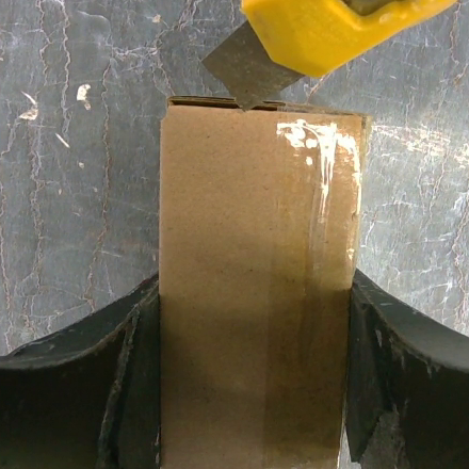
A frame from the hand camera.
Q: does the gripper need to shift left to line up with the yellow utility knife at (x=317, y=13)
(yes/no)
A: No.
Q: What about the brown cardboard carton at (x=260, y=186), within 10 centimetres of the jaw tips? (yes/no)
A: Yes.
